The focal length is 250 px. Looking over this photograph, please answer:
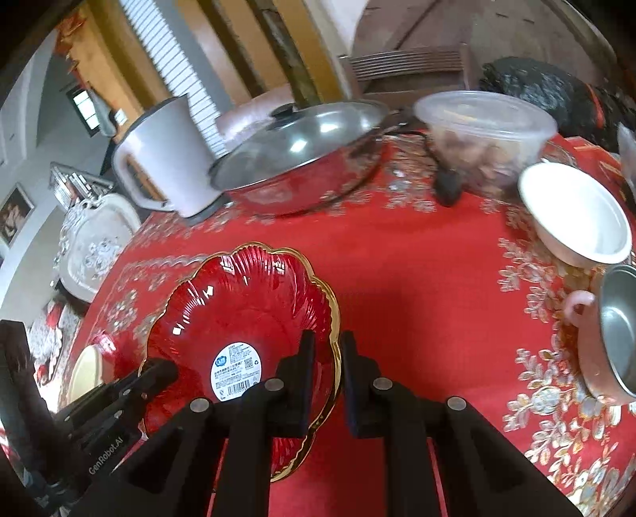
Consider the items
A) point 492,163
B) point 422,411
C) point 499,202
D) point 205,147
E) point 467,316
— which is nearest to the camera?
point 422,411

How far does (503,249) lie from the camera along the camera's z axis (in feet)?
0.593

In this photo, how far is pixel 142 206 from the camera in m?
0.394

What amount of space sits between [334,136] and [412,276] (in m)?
0.267

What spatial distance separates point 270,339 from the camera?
0.505 feet

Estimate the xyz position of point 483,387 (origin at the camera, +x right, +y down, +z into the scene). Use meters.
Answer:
(0.108, 0.077, 0.127)

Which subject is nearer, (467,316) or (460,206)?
(467,316)

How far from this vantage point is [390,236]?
23.9cm

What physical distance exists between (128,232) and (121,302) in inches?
24.49

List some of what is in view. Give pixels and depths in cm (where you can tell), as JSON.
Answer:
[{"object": "metal bowl", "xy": [611, 329]}, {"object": "red scalloped plate", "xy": [247, 303], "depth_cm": 17.7}, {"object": "white bowl", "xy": [576, 214]}, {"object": "lidded plastic tub", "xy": [484, 127], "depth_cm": 15.7}, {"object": "cream bowl", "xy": [86, 372]}]

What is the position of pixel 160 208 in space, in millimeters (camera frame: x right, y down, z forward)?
(-346, -137, 420)

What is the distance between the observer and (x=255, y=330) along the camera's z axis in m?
0.162

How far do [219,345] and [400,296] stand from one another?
148 mm

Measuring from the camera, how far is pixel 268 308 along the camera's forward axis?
16.8 cm

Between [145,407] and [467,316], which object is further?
[467,316]

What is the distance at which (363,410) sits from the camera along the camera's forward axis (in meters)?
0.071

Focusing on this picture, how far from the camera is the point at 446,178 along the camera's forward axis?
22.5cm

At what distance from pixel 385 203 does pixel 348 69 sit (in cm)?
59.7
